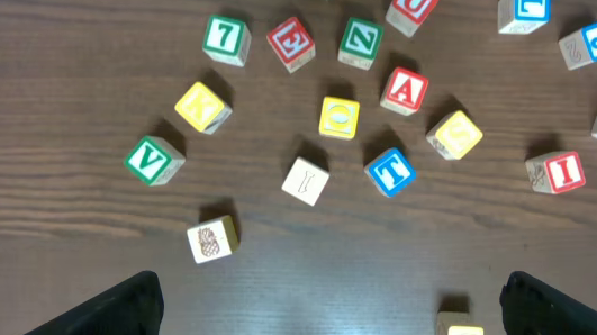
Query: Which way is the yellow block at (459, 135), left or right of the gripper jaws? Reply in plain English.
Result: From the hand's current position, the yellow block at (459, 135) is to the right.
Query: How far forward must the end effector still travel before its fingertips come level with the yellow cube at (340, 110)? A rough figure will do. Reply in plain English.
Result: The along-axis distance from the fingertips to the yellow cube at (340, 110) works out to 22 cm.
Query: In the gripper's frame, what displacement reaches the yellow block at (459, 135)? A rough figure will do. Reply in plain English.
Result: The hand-frame displacement from the fingertips to the yellow block at (459, 135) is 11 cm to the right, 4 cm down and 21 cm forward.
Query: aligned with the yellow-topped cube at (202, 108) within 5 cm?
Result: no
